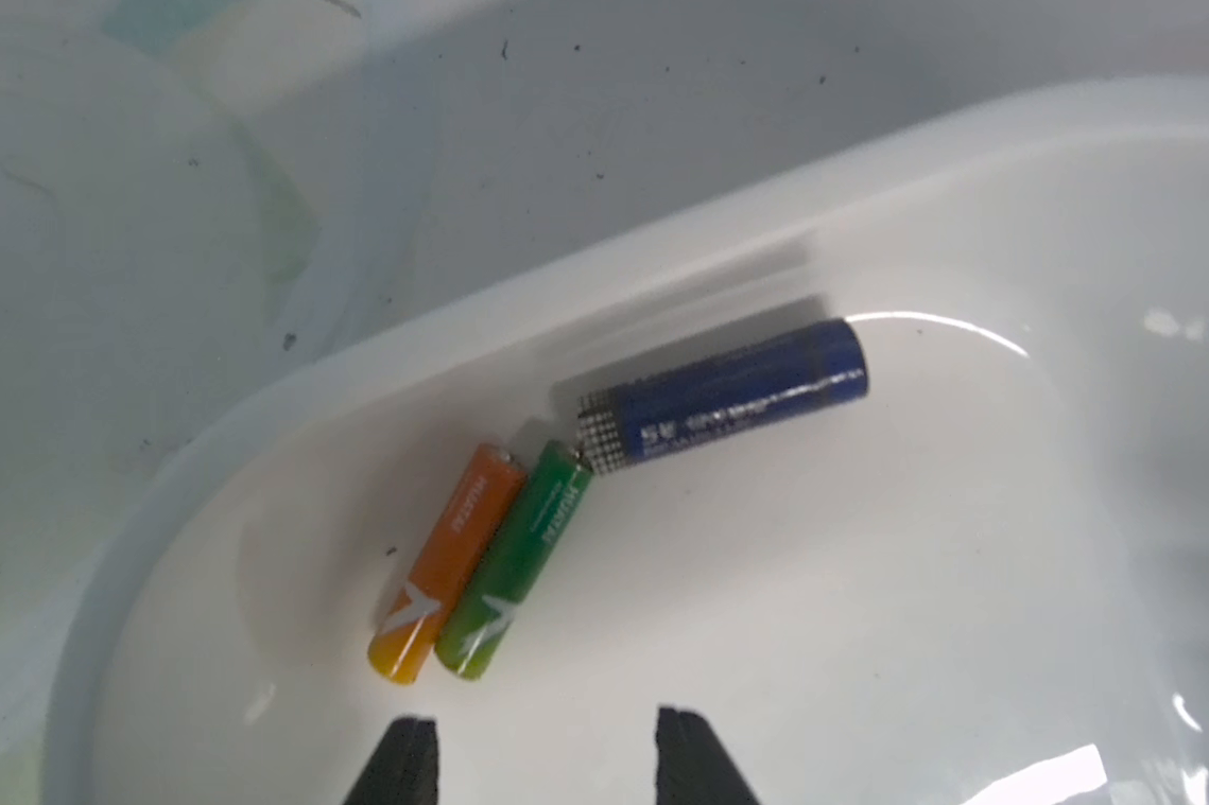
How long is the dark blue battery near 790,374 at its longest point in centimeters? A rough figure will do. Don't use digits.
Five centimetres
Report the depth value at the dark blue battery near 790,374. (in centimeters) A rough figure will do. Don't use digits.
Twelve centimetres
How much distance lies between the orange battery near 493,476 and the dark blue battery near 790,374, point to point in centimeters? A rough figure will do. Don't use digits.
Five centimetres
Say the depth of the orange battery near 493,476. (in centimeters) A rough figure will do. Don't use digits.
Thirteen centimetres
